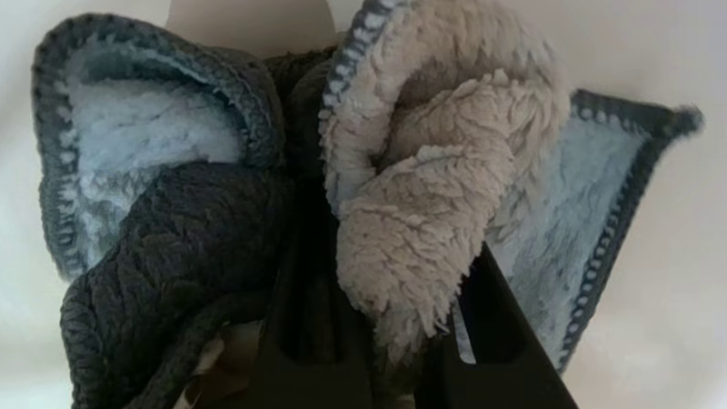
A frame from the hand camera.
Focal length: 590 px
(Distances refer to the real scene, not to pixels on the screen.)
Measured point to point, pixel column 70, row 211 and pixel column 2, row 36 are 3.9 cm apart.
Checking pixel column 70, row 211 against pixel column 584, row 284, the farther from the camera turns out to be pixel column 584, row 284.
The Euclidean distance from pixel column 584, row 284 to pixel column 67, row 217 measures 11.3 cm.
